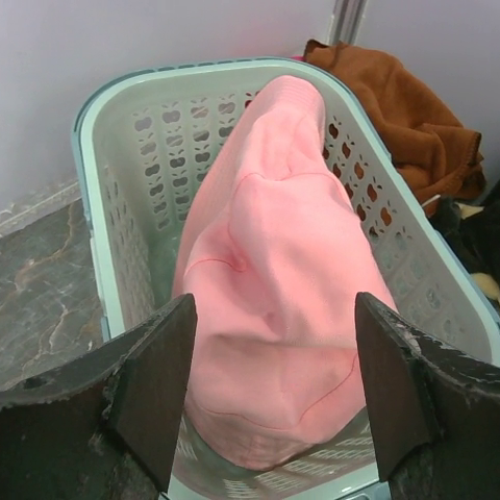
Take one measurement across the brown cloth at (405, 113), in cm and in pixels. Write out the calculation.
True size: about 23.4 cm
Edges: (351, 46), (474, 198)
Apparent size = sqrt((474 - 351)^2 + (198 - 46)^2) = 196 px
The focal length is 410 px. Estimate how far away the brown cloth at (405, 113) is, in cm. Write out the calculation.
Depth = focal length * true size / apparent size = 410 * 23.4 / 196 = 48.9 cm
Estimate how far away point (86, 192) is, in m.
0.234
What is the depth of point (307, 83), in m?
0.307
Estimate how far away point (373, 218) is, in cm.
29.9
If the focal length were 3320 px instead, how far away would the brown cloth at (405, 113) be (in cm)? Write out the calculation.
Depth = focal length * true size / apparent size = 3320 * 23.4 / 196 = 396.4 cm
